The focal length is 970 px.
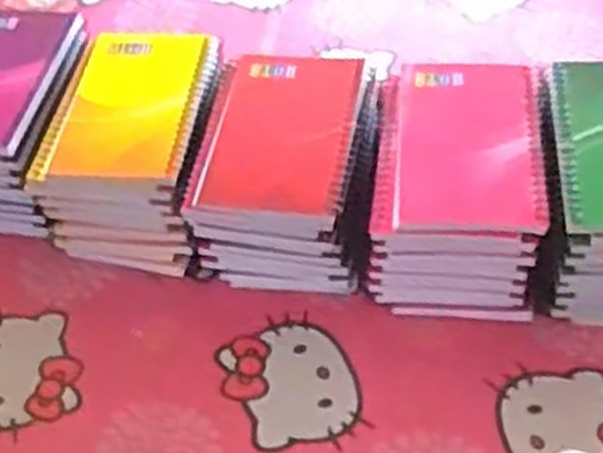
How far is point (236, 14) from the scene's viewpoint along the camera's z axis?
77.4cm

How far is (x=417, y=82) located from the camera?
1.975 ft

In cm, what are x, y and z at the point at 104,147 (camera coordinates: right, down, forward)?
(-12.2, -4.9, 59.5)

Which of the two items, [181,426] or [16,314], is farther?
[16,314]

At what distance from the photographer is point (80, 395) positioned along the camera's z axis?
1.826ft

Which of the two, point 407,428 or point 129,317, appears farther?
point 129,317

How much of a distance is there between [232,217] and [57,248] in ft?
0.456

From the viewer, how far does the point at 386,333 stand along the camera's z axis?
1.882 feet

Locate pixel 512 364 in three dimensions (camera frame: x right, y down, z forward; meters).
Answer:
(0.119, 0.078, 0.551)

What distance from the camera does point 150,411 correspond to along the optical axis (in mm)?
544

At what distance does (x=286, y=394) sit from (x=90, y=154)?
189mm

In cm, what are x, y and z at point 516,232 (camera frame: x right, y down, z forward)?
(11.6, 0.3, 52.7)

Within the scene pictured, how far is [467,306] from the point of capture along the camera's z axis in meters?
0.573

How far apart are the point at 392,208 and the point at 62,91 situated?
9.00 inches

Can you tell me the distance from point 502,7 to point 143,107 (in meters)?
0.306

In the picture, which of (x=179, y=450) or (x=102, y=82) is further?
(x=102, y=82)

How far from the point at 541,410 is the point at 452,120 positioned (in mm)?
176

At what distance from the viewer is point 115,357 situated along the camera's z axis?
569 millimetres

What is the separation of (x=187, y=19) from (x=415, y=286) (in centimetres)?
32.8

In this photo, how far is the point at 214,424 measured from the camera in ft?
1.763

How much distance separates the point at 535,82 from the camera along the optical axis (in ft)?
1.932
